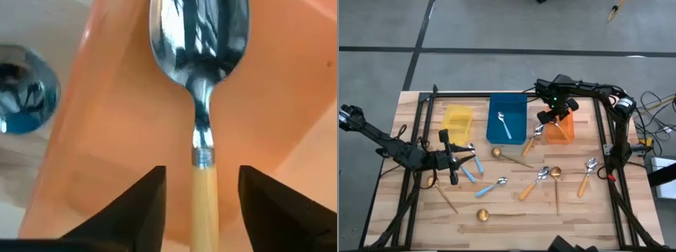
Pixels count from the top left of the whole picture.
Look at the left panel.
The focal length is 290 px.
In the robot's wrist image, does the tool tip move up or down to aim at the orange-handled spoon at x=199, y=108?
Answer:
Up
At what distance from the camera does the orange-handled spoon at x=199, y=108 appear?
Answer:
About 0.121 meters
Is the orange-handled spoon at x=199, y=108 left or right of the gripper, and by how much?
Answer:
0.003 meters to the left
